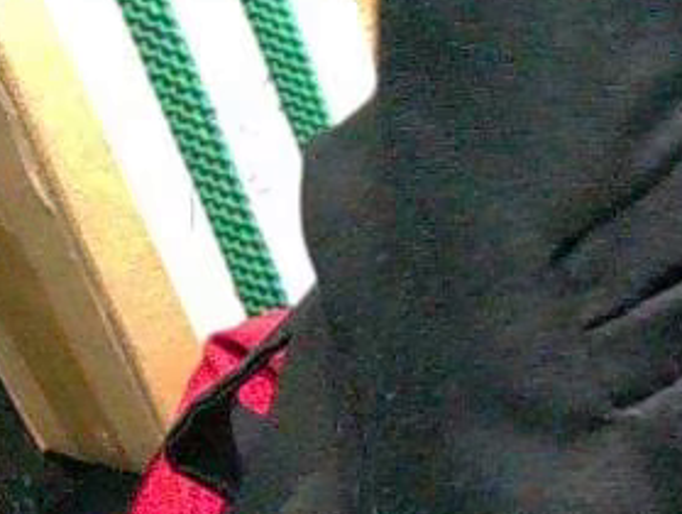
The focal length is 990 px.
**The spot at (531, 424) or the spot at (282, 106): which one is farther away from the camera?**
The spot at (282, 106)

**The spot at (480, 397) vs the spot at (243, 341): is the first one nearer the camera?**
Yes

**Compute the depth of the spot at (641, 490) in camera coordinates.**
80 mm

